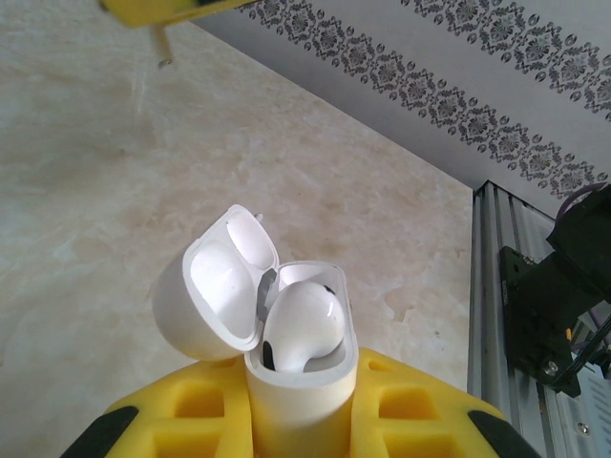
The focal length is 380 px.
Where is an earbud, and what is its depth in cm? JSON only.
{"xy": [306, 320], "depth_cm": 6.7}
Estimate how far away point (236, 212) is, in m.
0.102
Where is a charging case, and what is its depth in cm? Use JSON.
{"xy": [215, 293], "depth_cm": 6.9}
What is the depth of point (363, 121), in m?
0.701
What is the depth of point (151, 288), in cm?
25.4
